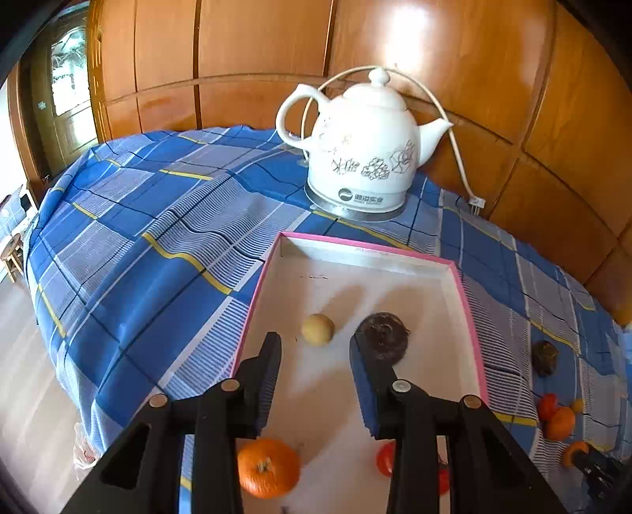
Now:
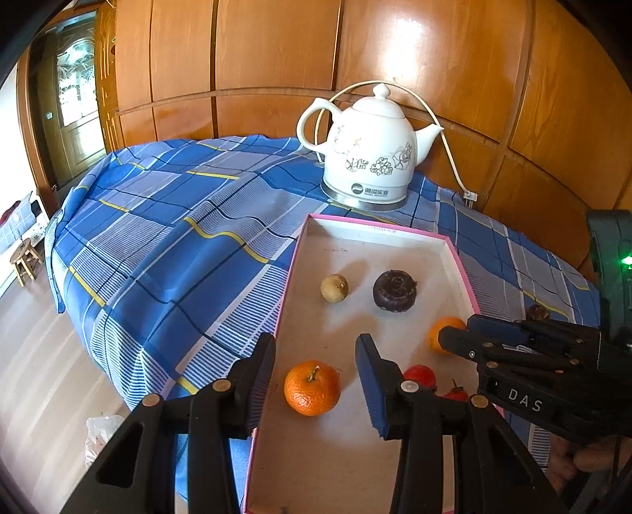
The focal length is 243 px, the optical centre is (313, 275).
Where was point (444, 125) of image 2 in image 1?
[452, 119]
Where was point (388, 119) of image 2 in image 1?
[386, 111]
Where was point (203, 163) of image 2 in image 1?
[179, 159]
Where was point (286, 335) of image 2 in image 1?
hidden
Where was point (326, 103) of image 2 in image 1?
[311, 91]
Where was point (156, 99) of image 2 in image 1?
[140, 88]
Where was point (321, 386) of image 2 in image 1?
[273, 477]
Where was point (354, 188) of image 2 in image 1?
[341, 194]
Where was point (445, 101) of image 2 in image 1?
[454, 92]
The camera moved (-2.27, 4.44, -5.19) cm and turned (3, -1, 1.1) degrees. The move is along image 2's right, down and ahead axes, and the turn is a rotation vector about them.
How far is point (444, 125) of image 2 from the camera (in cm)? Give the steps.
Same point in image 1: (452, 119)
Lens distortion: too large to triangulate
Estimated depth ≈ 37.8 cm
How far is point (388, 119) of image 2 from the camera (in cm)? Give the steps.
Same point in image 1: (386, 111)
Lens distortion: too large to triangulate
Estimated depth ≈ 28.4 cm
